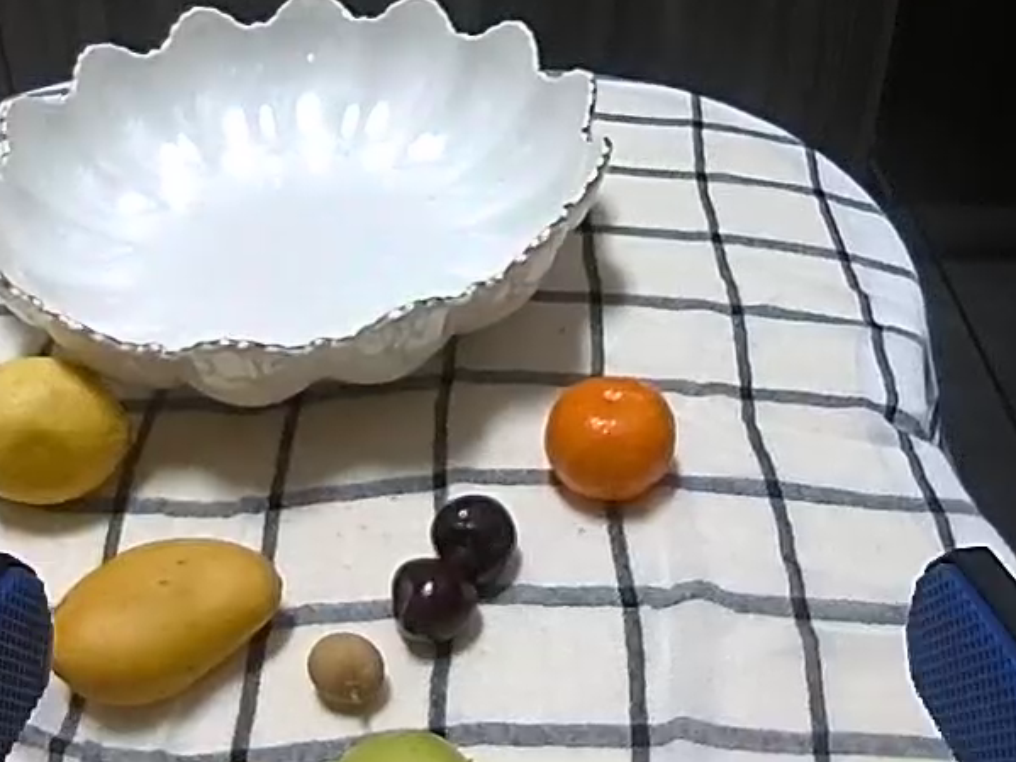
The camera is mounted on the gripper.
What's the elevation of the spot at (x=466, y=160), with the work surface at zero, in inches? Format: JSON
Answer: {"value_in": 0.7}
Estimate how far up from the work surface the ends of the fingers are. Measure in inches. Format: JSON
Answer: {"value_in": 7.2}
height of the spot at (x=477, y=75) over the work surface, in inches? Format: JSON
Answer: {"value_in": 1.9}
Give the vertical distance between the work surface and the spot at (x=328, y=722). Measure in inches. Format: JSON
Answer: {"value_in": 0.0}
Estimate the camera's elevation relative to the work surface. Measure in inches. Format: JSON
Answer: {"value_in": 11.3}
